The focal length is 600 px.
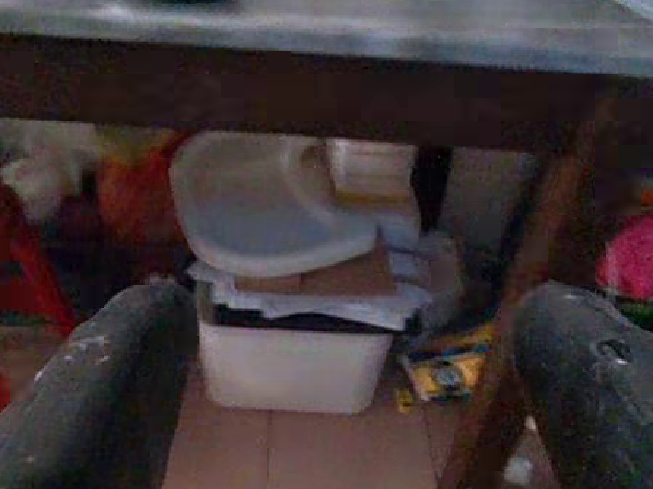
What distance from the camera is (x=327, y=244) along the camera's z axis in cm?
91.0

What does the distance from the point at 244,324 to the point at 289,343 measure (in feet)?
0.242

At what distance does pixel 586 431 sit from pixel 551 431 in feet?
0.038

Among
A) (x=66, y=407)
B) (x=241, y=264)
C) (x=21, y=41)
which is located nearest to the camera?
(x=66, y=407)

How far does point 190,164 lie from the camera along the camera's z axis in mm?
1013

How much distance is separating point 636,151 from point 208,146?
71.5cm

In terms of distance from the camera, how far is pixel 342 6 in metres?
0.468

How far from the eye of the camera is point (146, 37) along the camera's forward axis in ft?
1.383

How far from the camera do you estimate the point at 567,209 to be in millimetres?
533

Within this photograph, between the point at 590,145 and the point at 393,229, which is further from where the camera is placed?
the point at 393,229

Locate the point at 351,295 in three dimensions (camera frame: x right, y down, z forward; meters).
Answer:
(0.037, 0.076, 0.867)

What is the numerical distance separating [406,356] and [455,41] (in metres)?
0.656

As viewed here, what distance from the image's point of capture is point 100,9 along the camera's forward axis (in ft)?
1.376

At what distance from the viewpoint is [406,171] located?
1032mm

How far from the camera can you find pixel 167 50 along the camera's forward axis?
43.3cm

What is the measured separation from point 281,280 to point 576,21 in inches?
20.50

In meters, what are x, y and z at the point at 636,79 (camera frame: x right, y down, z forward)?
(0.234, -0.124, 0.458)

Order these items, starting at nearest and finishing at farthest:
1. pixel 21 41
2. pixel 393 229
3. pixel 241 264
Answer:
pixel 21 41 → pixel 241 264 → pixel 393 229

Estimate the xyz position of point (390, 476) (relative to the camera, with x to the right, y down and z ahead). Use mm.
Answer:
(101, 366, 911)

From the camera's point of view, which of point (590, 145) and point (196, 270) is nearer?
point (590, 145)

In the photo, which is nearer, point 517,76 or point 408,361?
point 517,76

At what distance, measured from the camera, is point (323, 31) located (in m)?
0.418

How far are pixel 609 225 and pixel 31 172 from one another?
0.827m
